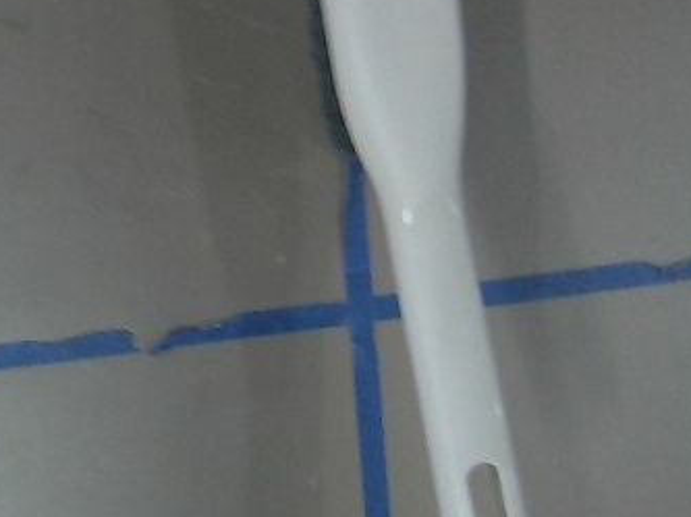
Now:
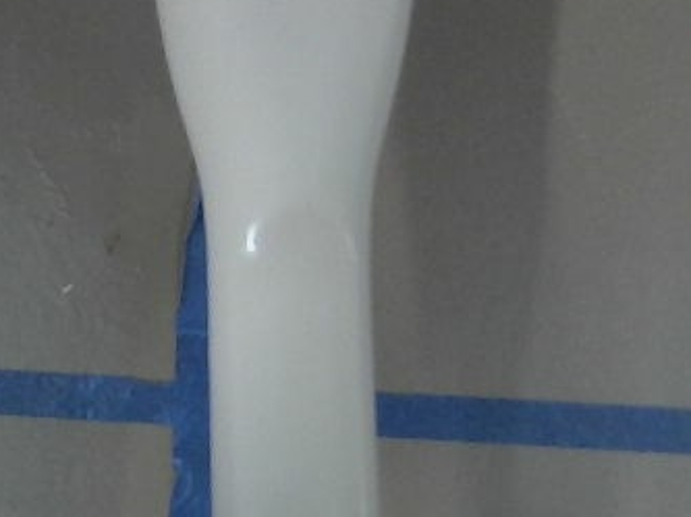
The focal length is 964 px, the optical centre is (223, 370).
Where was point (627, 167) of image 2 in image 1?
[579, 133]
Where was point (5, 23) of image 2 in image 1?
[227, 121]
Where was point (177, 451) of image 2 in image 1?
[354, 340]
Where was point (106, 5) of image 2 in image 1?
[281, 101]
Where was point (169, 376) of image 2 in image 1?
[343, 298]
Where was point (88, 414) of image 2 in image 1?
[300, 328]
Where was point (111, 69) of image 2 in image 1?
[288, 134]
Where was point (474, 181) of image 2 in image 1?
[496, 157]
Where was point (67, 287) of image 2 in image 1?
[279, 258]
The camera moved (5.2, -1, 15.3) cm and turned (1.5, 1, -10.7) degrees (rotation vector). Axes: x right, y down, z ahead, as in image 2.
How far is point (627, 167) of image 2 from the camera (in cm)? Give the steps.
Same point in image 1: (579, 133)
Lens distortion: small
Corrected for the turn = (579, 133) rotated by (-1.5, -1, 10.7) degrees = (593, 229)
Disparity in y = 229 - 167 = 62 px
Pixels from centre = 229 - 370 = -141 px
Depth = (focal length * move down - pixels from centre * move ahead) / disparity = (964 * (-1) - (-141) * 15.3) / 62 = (-964 - (-2157.3)) / 62 = 1193.3 / 62 = 19.2 cm
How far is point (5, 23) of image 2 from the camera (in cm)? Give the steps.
Same point in image 1: (227, 121)
Lens distortion: small
Corrected for the turn = (227, 121) rotated by (-1.5, -1, 10.7) degrees = (254, 151)
Disparity in x = 254 - 5 = 249 px
Pixels from centre = 254 - 223 = 31 px
Depth = (focal length * move right - pixels from centre * move ahead) / disparity = (964 * 5.2 - 31 * 15.3) / 249 = (5012.8 - 474.3) / 249 = 4538.5 / 249 = 18.2 cm
